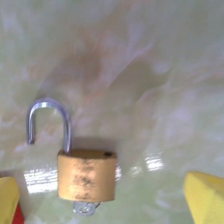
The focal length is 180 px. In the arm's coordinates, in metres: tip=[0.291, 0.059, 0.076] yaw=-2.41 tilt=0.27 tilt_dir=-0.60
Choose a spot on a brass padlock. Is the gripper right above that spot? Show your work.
Brass padlock: at (86, 175)
Where the gripper would land: (104, 142)
Offset right in the picture ≈ -0.014 m
Offset up in the picture ≈ -0.020 m
Picture right, in the arm's axes = (cos(yaw), sin(yaw)) = (cos(-2.41), sin(-2.41)) = (-0.744, -0.668)
Picture up, in the arm's axes = (-sin(yaw), cos(yaw)) = (0.668, -0.744)
Move = offset right × picture right + offset up × picture up = -0.014 × (-0.744, -0.668) + (-0.020) × (0.668, -0.744) = (-0.003, 0.024) m
Target = tip + move = (0.291, 0.059) + (-0.003, 0.024) = (0.288, 0.083) m
Length of the move = √((-0.003)² + 0.024²) = 0.024 m
Lined up (within 0.02 m)? 0.024 ≥ 0.02, so no
